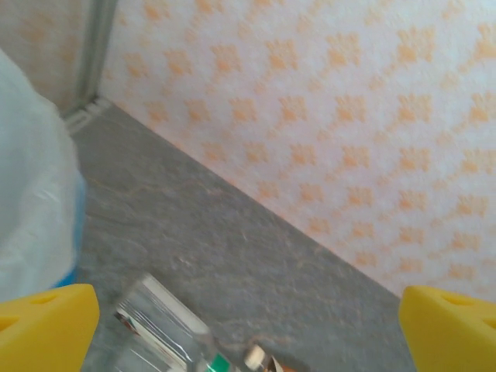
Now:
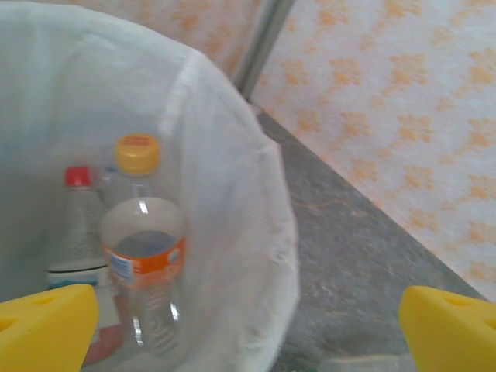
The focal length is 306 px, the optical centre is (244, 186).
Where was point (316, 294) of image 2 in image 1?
[174, 267]
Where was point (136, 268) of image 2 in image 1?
out of view
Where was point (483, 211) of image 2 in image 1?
[306, 174]
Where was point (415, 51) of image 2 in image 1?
[228, 42]
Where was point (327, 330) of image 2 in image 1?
[186, 296]
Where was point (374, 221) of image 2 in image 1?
[228, 196]
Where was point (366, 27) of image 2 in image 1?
[186, 21]
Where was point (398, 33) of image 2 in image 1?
[212, 27]
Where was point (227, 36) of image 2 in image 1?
[49, 25]
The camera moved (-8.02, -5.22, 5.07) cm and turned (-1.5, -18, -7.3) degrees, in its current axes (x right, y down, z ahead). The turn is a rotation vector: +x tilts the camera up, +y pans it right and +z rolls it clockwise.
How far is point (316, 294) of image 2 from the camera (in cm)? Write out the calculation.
In image 1: (174, 267)
Lens distortion: small
With the camera's turn undone = (174, 267) rotated by (1.5, 18, 7.3) degrees = (262, 253)
Parallax in x = 262 - 316 = -54 px
Pixels from centre = 262 - 244 = 18 px
Depth = (focal length * move right - pixels from centre * move ahead) / parallax = (306 * (-8.02) - 18 * 5.07) / (-54) = (-2454.12 - 91.26) / (-54) = -2545.38 / (-54) = 47.1 cm
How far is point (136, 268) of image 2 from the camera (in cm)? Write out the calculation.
In image 1: out of view, so can't triangulate
Depth by eye ~ 24.8 cm
